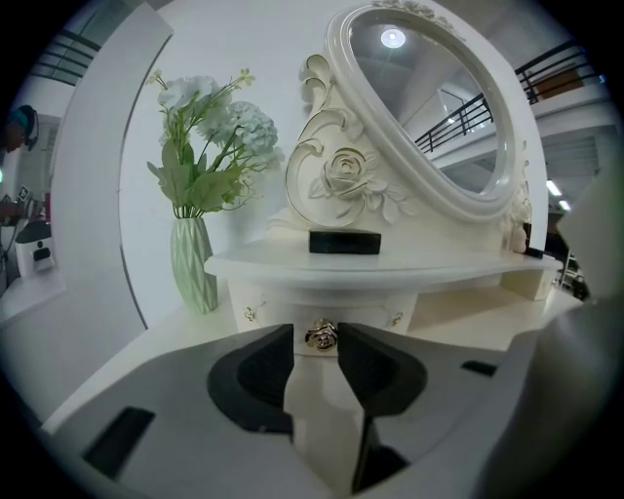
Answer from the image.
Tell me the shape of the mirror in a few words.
Oval
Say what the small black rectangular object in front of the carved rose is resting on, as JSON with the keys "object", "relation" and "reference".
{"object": "small black rectangular object", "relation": "on", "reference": "white shelf"}
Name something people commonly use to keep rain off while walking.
An umbrella
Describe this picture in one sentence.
A gripper with black fingertips reaches toward an ornate white dressing table with a mirror, with a vase of pale flowers standing to the left.
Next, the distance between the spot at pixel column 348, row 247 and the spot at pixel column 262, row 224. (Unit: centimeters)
The segment joining the spot at pixel column 348, row 247 and the spot at pixel column 262, row 224 has a length of 17.4 cm.
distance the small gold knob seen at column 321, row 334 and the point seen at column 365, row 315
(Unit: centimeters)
The direct distance between the small gold knob seen at column 321, row 334 and the point seen at column 365, row 315 works out to 3.5 cm.
